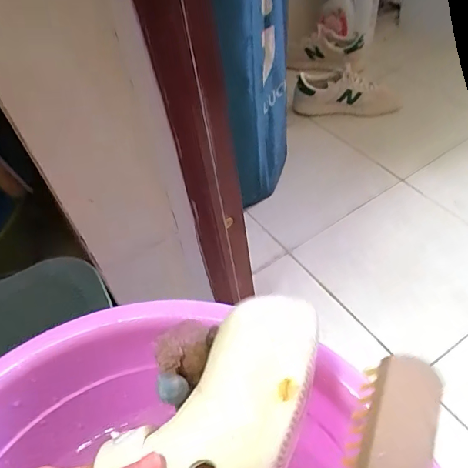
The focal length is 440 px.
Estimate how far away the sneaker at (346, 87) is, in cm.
105.7
